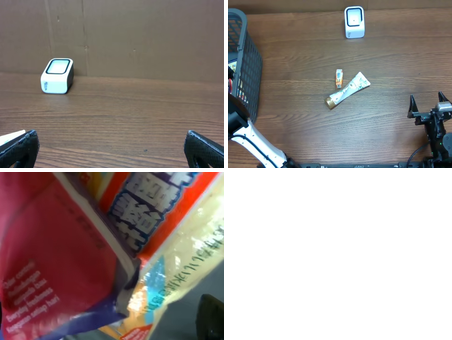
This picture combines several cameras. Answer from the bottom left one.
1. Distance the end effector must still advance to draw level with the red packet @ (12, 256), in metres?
The red packet @ (12, 256) lies ahead of the gripper tips, along the gripper axis, by 0.007 metres.
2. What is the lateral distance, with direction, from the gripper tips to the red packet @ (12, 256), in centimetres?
Taken left-right from the claw, the red packet @ (12, 256) is located 3.4 centimetres left.
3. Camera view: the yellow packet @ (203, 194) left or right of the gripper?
To grasp the yellow packet @ (203, 194), the jaws have to slide right.
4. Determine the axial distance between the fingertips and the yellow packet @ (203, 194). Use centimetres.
In the pointing direction, the distance still to close between the jaws and the yellow packet @ (203, 194) is 3.4 centimetres.
